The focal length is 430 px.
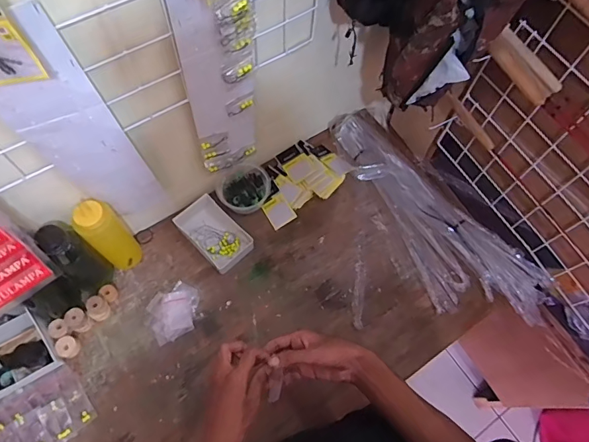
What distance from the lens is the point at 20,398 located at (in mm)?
690

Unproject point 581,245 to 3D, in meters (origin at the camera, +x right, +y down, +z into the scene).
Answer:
(0.486, 0.042, 0.727)

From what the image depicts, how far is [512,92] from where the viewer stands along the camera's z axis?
2.284 feet

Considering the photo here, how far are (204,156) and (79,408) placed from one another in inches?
17.86

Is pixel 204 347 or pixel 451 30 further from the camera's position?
pixel 204 347

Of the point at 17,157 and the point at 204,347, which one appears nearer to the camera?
the point at 17,157

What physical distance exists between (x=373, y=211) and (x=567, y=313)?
442mm

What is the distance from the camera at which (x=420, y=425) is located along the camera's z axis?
54.2cm

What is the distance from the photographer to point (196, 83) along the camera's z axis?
575mm

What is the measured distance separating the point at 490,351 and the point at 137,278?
905mm

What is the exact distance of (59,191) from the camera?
2.193ft

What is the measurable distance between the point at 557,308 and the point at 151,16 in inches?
35.24

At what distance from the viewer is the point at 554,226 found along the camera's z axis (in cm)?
75.6

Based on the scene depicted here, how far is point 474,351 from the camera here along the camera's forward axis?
1196 millimetres

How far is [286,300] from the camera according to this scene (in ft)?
2.573

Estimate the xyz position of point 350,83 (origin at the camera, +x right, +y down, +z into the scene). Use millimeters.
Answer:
(111, -273, 852)

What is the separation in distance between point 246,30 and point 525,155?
52.0cm

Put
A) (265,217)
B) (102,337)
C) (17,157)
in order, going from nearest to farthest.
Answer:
(17,157)
(102,337)
(265,217)

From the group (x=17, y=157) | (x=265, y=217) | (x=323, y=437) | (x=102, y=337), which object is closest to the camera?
(x=17, y=157)

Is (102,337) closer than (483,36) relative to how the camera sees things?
No

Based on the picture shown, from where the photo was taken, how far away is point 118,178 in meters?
0.624

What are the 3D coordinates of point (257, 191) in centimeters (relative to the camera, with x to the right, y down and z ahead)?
(-7.1, -5.7, 83.1)

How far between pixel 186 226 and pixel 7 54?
1.596 feet
